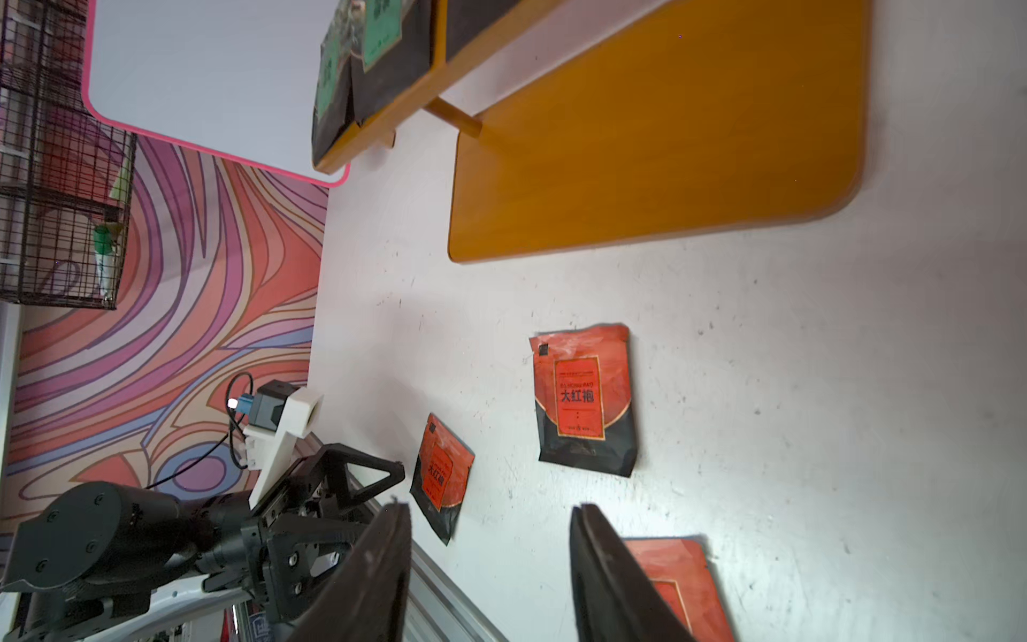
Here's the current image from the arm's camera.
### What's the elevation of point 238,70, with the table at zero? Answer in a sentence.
It's 175 millimetres up.

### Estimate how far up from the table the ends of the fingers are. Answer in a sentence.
The drop is 151 millimetres.

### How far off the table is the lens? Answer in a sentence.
It's 222 millimetres up.

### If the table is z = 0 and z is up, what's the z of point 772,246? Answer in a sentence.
Its height is 0 millimetres.

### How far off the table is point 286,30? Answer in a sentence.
Its height is 136 millimetres.

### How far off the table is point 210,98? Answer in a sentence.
It's 197 millimetres up.

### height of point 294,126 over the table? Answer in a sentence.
It's 114 millimetres up.

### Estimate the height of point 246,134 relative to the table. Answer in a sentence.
It's 159 millimetres up.

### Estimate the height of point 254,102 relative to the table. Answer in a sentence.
It's 156 millimetres up.

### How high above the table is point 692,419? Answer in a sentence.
Its height is 0 millimetres.

